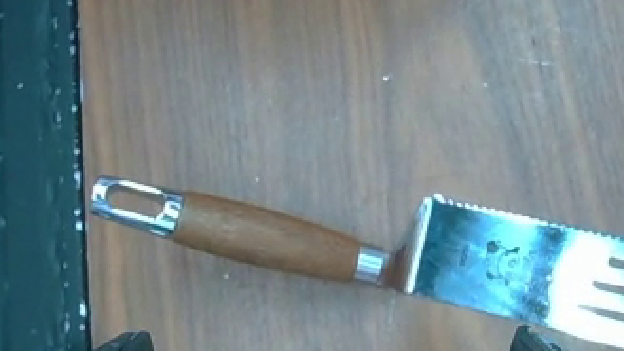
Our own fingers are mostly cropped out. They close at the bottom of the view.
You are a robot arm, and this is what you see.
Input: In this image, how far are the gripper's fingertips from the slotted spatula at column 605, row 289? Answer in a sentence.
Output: The straight-line distance between the gripper tips and the slotted spatula at column 605, row 289 is 21.6 cm.
